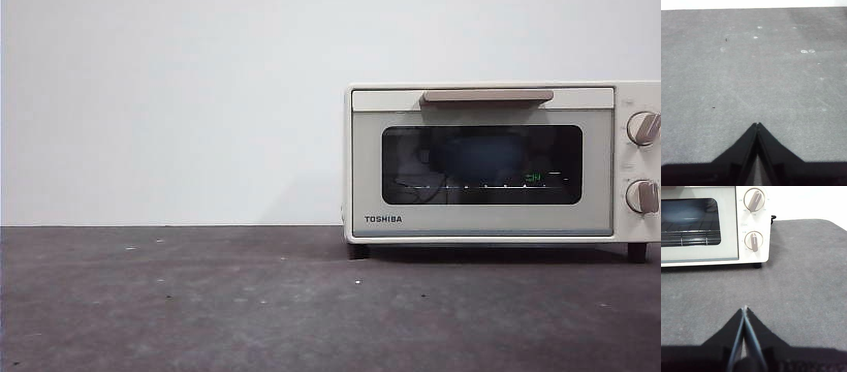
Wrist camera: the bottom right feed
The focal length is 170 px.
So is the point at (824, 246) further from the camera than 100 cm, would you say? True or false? False
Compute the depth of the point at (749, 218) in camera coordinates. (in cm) Approximately 32.2 cm
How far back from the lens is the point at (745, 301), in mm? Approximately 313 mm
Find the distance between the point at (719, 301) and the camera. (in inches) Approximately 12.2 in
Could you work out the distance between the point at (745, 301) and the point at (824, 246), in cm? Approximately 33.6 cm
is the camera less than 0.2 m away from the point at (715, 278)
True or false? False
